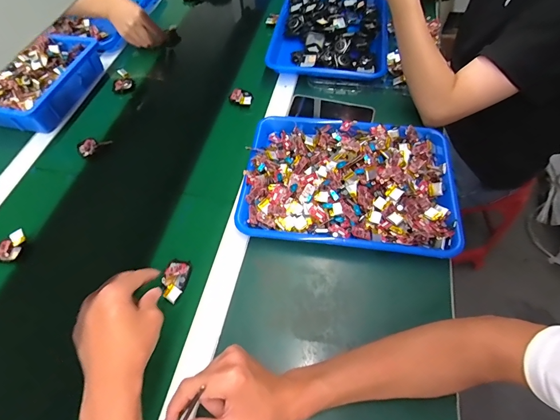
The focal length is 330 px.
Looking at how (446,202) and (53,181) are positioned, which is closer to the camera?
(446,202)

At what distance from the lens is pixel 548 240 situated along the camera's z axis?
3.601 feet

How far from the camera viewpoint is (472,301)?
1190 millimetres

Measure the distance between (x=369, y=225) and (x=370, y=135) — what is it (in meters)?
0.17

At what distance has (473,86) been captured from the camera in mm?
551

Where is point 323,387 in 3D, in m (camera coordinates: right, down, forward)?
(0.047, 0.191, 0.355)

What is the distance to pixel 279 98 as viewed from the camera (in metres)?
0.67

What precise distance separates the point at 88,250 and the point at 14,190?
6.73 inches

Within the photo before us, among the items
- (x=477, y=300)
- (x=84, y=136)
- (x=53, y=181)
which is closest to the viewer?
(x=53, y=181)

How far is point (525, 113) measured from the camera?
574 mm

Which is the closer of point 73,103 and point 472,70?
point 472,70

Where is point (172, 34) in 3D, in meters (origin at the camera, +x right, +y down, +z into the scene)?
(-0.259, -0.420, 0.786)

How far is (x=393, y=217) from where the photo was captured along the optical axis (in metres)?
0.48

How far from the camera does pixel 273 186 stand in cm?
50.2

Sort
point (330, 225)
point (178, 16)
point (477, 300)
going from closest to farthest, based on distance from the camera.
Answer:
point (330, 225) → point (178, 16) → point (477, 300)

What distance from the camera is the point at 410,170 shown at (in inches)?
20.58

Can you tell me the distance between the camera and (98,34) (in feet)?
2.66

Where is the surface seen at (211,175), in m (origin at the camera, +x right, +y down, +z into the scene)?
(-0.120, -0.060, 0.576)

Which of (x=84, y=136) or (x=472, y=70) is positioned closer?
(x=472, y=70)

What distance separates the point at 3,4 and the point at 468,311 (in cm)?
139.4

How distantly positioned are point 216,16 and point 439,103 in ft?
4.17

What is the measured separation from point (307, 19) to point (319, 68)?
175 mm

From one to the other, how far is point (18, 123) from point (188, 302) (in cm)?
50.0
